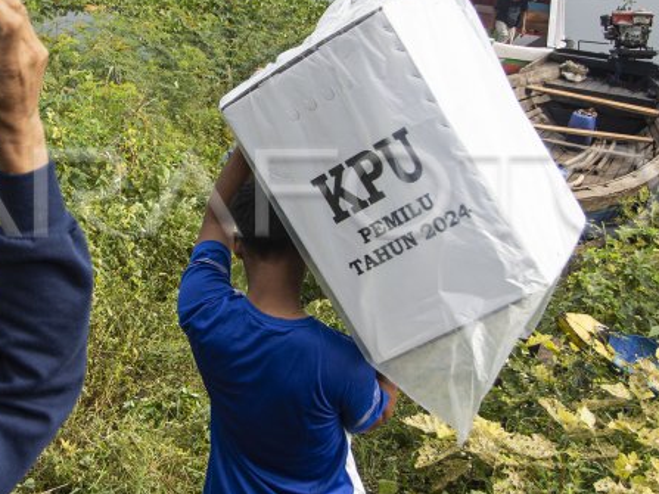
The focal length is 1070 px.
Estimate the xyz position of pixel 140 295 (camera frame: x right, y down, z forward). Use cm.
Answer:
(-79, 20, 439)

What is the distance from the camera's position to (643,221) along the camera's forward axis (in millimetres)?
7817

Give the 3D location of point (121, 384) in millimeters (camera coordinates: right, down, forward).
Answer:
(-777, 513, 3938)

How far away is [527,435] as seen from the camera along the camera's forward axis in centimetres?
349

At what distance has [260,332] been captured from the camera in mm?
2096

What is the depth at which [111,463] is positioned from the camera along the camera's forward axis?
3.41 meters

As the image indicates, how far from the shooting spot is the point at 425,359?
196 centimetres

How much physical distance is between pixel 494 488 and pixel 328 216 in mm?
1438

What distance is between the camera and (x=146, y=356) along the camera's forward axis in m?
4.14

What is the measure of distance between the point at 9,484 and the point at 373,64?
1007mm

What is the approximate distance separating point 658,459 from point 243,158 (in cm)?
175

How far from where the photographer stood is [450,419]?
201cm

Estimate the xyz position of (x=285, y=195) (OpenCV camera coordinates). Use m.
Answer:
(-0.08, -0.10, 1.97)

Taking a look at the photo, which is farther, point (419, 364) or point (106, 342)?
point (106, 342)

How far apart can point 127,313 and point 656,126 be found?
24.5 feet

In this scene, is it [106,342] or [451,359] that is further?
[106,342]

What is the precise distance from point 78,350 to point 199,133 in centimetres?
673

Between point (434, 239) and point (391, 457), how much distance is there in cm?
200

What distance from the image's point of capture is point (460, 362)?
195cm

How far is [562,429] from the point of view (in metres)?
3.52
